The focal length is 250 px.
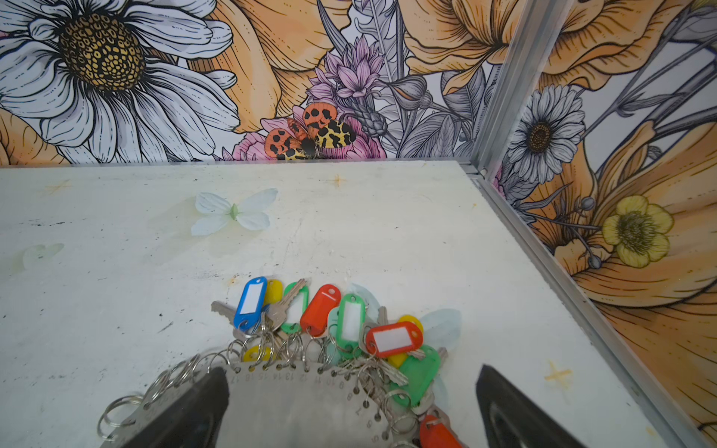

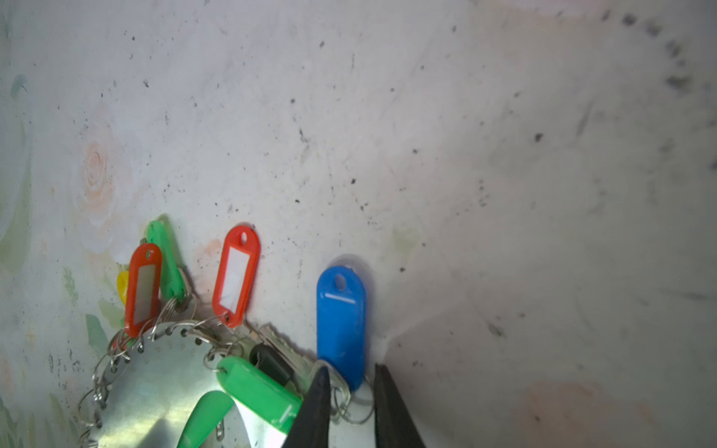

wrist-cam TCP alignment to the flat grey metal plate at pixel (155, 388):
left: 10 centimeters / down: 4 centimeters
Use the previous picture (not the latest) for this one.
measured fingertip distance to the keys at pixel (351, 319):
11 centimeters
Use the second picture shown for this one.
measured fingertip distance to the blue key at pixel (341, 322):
2 centimeters
